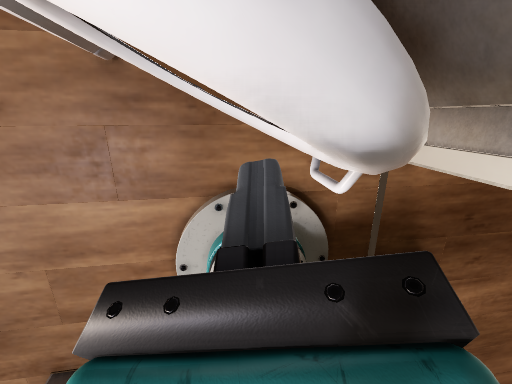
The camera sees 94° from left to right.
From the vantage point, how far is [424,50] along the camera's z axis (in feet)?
1.845

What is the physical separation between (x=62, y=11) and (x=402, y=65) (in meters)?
0.349

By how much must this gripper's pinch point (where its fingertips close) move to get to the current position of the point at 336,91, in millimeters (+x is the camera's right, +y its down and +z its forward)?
(25, -36, -41)

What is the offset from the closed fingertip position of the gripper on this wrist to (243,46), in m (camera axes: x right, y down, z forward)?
(-0.009, -0.045, -0.054)

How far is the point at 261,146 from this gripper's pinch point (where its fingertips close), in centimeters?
64.9

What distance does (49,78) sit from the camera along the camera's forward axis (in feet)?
2.062

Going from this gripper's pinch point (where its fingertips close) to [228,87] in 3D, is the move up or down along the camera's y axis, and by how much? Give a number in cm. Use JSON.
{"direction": "up", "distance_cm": 4.1}

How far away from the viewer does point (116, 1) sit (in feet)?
0.237

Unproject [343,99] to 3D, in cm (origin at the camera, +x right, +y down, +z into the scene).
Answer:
(3.4, -3.6, 9.4)

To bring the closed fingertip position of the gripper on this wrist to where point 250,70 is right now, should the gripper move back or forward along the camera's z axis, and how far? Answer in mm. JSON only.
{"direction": "back", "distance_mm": 47}

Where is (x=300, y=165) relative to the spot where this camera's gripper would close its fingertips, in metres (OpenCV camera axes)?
(0.144, -0.087, 0.672)

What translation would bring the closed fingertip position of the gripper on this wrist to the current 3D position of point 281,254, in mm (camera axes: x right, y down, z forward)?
(3, 22, -56)

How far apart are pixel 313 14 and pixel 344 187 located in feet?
0.764

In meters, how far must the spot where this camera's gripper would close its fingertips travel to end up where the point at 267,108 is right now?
0.042

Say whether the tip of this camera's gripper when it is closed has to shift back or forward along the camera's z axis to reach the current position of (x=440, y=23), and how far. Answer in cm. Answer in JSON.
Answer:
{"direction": "forward", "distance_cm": 36.3}

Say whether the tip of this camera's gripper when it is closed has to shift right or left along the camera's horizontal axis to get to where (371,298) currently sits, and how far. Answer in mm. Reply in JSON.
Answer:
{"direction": "right", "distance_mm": 22}

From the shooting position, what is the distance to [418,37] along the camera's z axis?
21.90 inches

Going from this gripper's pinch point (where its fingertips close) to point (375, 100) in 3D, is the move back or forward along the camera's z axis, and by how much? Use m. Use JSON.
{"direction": "back", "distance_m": 0.034}

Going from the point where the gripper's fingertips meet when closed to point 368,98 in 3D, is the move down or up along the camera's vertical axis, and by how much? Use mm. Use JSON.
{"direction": "up", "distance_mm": 35}
